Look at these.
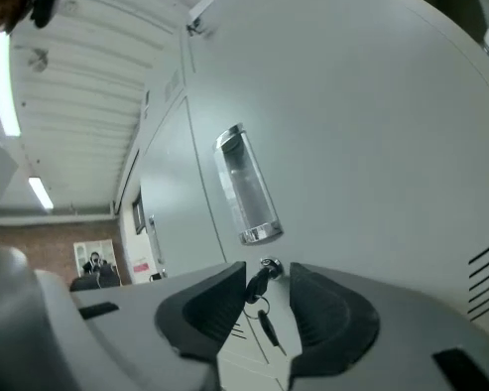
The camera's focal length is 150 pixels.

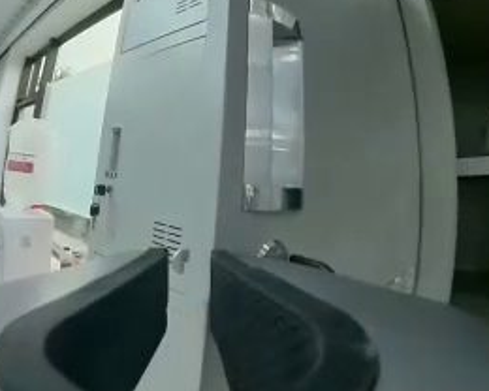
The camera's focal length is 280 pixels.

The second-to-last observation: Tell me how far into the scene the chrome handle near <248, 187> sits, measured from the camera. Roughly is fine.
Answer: Approximately 5 in.
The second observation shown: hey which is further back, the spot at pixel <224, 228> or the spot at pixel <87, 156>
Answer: The spot at pixel <87, 156>.
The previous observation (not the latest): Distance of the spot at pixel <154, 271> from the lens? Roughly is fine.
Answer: Approximately 44 in.
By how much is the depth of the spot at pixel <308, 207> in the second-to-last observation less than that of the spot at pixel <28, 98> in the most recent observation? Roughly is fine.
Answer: 105 in.
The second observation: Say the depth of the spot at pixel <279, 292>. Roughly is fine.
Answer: Approximately 3 in.
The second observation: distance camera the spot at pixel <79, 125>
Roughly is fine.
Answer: Approximately 83 in.
